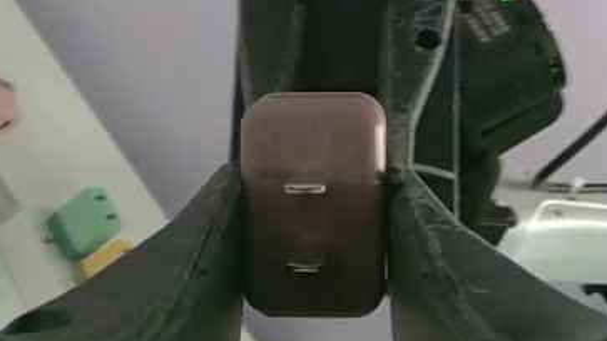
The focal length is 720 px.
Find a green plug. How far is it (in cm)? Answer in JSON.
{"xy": [87, 224], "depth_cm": 55.4}
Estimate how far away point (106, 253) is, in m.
0.56
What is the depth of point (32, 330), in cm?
7.1
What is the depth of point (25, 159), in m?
0.65
